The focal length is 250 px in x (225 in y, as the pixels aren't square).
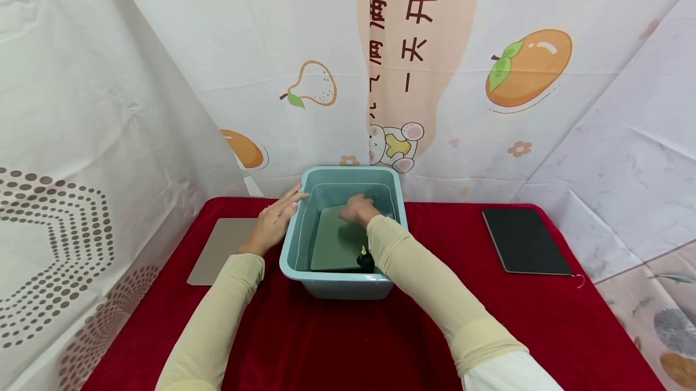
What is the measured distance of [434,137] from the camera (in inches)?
22.74

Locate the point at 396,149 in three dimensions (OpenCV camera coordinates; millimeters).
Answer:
(110, -126, 616)

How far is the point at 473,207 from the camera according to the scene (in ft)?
2.385

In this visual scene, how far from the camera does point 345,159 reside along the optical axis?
0.624m

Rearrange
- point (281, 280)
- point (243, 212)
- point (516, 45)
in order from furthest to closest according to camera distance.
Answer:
point (243, 212) → point (281, 280) → point (516, 45)

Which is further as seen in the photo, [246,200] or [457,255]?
[246,200]

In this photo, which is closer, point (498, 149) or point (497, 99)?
point (497, 99)

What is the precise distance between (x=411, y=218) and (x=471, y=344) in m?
0.455

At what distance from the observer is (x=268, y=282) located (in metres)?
0.587

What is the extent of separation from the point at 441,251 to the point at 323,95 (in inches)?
19.25

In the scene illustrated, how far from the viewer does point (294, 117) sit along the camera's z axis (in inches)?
21.91

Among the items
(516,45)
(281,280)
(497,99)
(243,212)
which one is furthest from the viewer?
(243,212)

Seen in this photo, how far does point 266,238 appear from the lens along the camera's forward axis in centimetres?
50.2

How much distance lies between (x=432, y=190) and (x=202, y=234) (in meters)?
0.639

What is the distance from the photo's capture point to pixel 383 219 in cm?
42.3

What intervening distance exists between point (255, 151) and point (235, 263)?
1.031 feet

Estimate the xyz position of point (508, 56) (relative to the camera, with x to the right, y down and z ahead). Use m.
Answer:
(0.279, -0.276, 0.449)

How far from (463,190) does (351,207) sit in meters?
0.382

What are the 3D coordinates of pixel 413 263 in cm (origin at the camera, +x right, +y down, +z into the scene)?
(8.9, 10.8, 36.2)

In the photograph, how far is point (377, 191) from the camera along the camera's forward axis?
2.161 feet

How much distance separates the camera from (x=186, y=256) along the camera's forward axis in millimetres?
621

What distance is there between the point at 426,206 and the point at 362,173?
0.249m

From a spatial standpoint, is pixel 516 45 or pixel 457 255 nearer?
pixel 516 45
